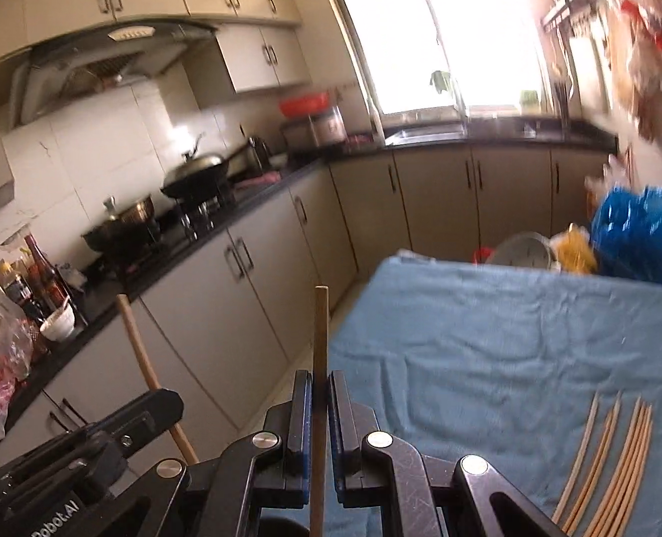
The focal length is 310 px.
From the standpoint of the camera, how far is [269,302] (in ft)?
3.962

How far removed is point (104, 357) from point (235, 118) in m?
1.565

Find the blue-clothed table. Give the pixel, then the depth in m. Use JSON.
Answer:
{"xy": [495, 343], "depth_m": 0.341}

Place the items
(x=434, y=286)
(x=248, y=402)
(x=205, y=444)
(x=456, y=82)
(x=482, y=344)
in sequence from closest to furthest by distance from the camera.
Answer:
(x=482, y=344) → (x=434, y=286) → (x=205, y=444) → (x=248, y=402) → (x=456, y=82)

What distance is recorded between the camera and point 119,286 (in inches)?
29.30

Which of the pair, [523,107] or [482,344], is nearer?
[482,344]

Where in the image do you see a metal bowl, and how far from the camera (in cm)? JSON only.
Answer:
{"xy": [521, 249], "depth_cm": 72.3}

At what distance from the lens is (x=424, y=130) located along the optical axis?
1.560 m

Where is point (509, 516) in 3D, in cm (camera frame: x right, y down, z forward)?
(4.3, 5.5, 4.4)

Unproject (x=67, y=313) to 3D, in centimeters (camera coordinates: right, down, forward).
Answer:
(-68.3, 9.7, 57.3)

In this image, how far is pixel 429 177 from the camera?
1.338 m

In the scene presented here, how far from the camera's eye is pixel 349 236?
5.772ft

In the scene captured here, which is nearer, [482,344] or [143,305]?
[482,344]

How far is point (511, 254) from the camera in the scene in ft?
2.448

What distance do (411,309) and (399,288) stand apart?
0.060m

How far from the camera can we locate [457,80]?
136.0 cm

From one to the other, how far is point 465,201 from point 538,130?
0.565 meters

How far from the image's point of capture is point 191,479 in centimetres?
5.7

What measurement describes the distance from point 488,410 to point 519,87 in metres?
1.872
